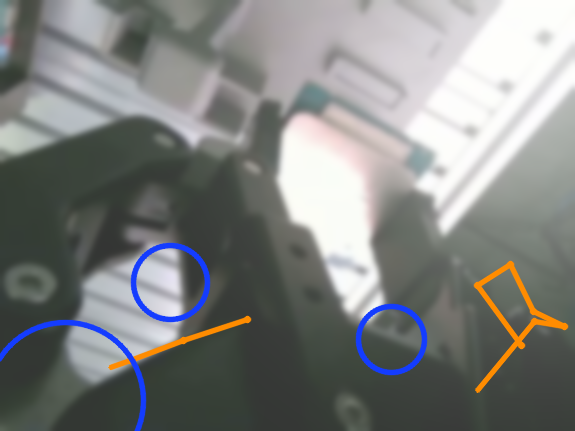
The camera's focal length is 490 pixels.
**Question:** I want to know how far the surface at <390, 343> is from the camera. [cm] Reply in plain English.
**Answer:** Looks like 8.5 cm.

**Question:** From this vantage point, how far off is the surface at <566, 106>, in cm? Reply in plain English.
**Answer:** 118.8 cm or so.

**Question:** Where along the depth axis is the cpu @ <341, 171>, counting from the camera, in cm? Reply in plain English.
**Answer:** Roughly 14.1 cm.

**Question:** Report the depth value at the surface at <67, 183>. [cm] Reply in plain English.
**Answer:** Close to 8.3 cm.

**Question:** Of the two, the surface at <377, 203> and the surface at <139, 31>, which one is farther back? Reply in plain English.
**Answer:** I think the surface at <139, 31>.

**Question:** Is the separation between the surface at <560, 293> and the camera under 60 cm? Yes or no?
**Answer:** No.

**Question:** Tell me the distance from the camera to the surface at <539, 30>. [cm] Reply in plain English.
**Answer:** Its depth is about 32.1 cm.

